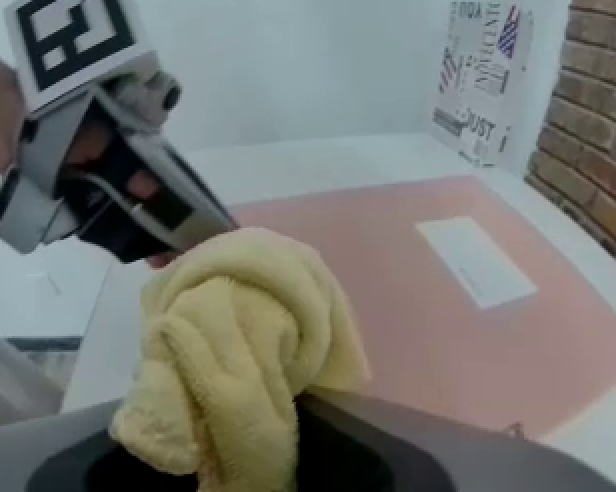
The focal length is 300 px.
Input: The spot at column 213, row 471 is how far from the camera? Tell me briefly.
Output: I'd say 0.074 m.
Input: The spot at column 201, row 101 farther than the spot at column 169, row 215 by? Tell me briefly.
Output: 0.379 m behind.
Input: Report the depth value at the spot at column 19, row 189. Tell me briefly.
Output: About 0.124 m.
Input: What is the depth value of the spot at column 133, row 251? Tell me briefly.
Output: It's roughly 0.187 m from the lens.
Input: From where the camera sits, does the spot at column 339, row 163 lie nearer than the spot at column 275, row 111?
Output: yes
